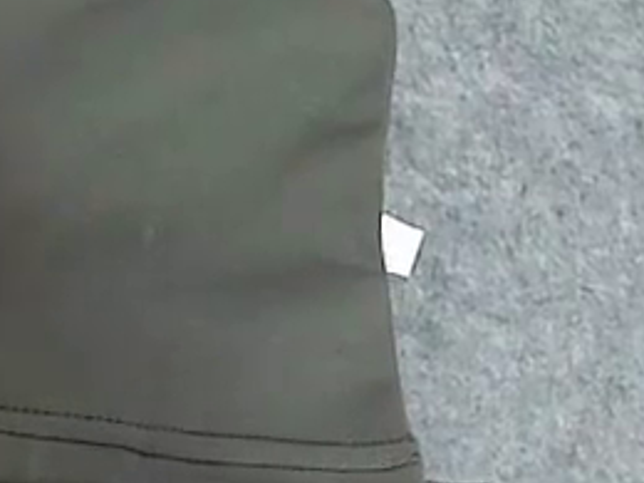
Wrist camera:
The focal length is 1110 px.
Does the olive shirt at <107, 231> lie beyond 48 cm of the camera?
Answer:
No
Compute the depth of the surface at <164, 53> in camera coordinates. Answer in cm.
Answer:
I'd say 29 cm.
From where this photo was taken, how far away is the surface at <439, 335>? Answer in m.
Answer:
Maybe 0.34 m.
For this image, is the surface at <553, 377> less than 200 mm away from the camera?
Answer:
No
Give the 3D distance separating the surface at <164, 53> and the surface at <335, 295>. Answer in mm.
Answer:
Estimated: 77 mm.
